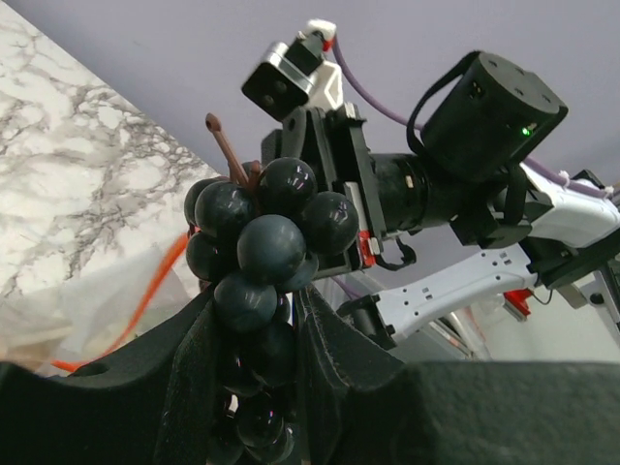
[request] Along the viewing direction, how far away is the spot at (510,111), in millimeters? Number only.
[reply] 246
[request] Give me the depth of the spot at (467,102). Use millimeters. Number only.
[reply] 256
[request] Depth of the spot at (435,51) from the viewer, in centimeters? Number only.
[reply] 66.4
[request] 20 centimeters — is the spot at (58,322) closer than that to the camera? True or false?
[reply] False.
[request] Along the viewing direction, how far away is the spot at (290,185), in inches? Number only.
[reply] 5.0
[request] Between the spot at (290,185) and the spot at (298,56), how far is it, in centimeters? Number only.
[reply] 17.5
